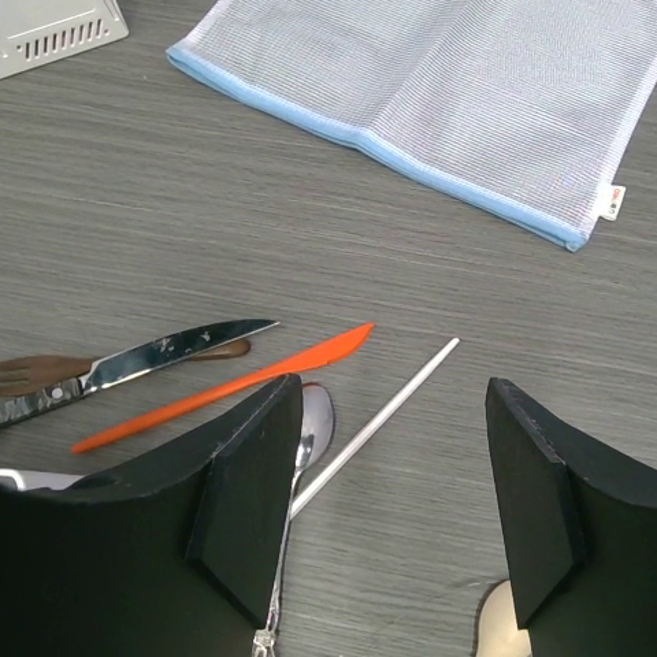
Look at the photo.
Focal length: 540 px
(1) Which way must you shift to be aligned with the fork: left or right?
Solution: left
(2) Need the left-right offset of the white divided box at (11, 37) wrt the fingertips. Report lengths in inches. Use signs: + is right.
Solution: -10.4
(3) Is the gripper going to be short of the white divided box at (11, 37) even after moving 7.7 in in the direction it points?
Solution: yes
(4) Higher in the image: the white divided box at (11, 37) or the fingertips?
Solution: the white divided box at (11, 37)
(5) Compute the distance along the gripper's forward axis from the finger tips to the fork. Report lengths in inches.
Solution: 3.9
